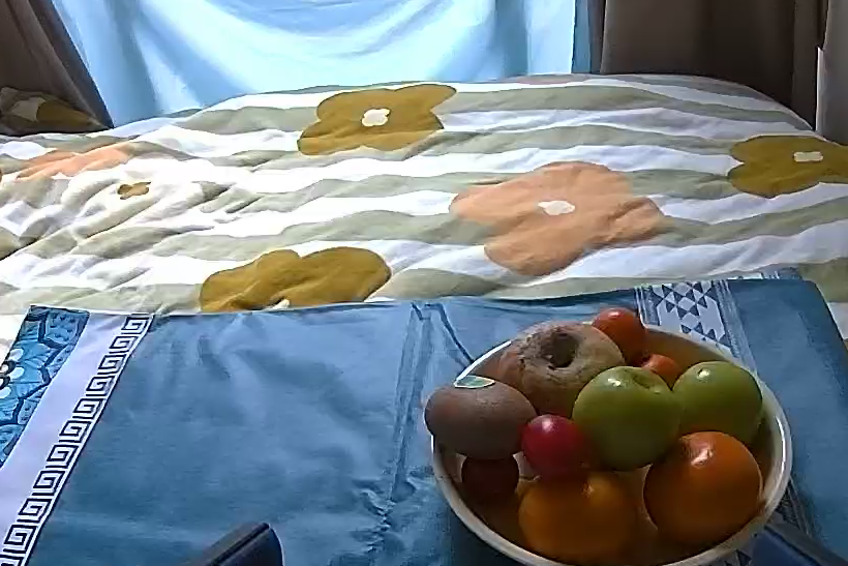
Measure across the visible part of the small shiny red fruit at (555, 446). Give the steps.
Real span ≈ 3.4 cm
Edge pixels: (538, 416), (573, 475)
Span in pixels = √((573 - 538)² + (475 - 416)²) = 69 px
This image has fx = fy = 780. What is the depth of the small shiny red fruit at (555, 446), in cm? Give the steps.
Depth = focal length · real span / span in pixels = 780 · 3.4 / 69 = 38.4 cm
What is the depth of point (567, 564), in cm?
36.6
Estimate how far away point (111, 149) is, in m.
1.306
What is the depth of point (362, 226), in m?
1.057
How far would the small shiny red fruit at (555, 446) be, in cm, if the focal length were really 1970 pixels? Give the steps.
Depth = focal length · real span / span in pixels = 1970 · 3.4 / 69 = 97.1 cm
